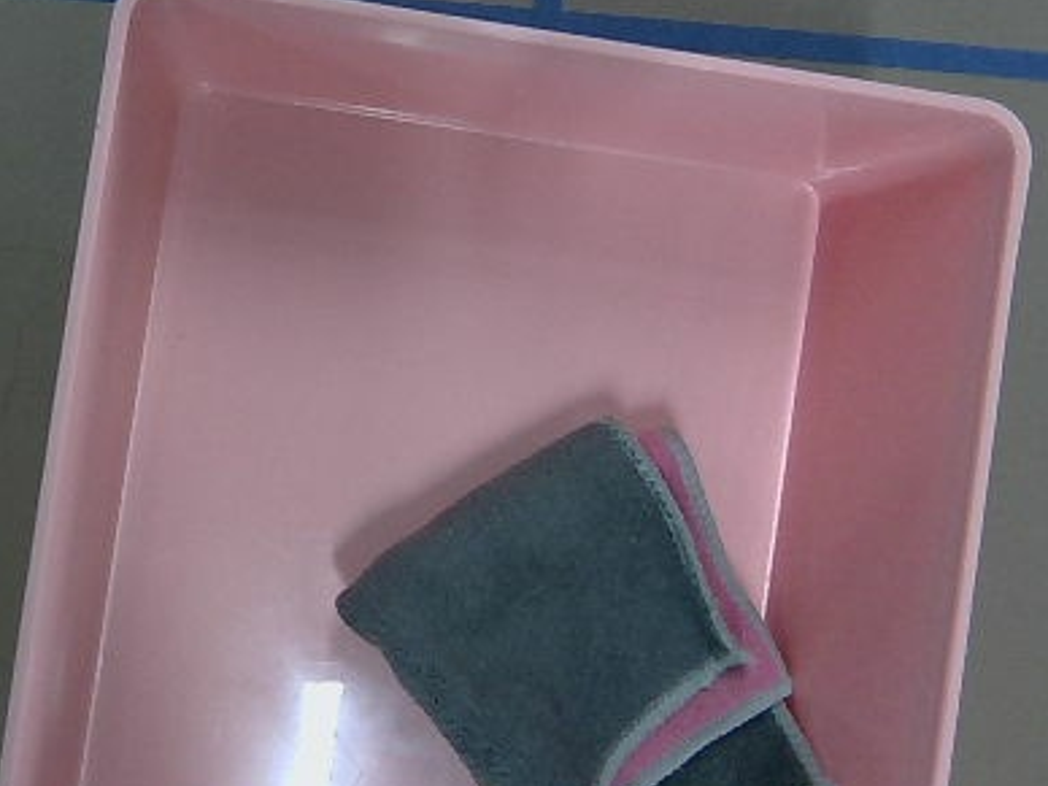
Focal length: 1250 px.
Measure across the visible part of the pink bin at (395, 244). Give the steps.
Physical span ≈ 24.7 cm
Opposite edges: (51, 458), (968, 589)
Apparent span = sqrt((968 - 51)^2 + (589 - 458)^2) = 926 px
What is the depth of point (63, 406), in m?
0.32
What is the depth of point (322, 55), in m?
0.37
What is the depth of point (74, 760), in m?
0.41
